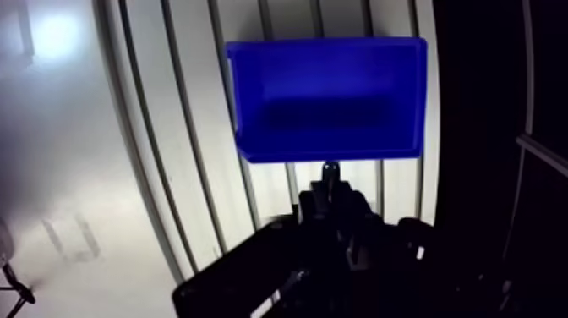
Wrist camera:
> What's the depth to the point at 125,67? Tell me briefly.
I'd estimate 0.324 meters.
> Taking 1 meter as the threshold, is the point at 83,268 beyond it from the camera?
no
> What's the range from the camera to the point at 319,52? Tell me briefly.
Its depth is about 0.303 meters.
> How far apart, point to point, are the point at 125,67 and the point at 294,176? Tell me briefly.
approx 0.228 meters
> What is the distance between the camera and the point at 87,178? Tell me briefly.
0.369 meters.
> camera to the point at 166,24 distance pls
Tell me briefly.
The camera is 0.306 meters from the point at 166,24.
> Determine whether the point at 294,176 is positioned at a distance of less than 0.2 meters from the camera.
no
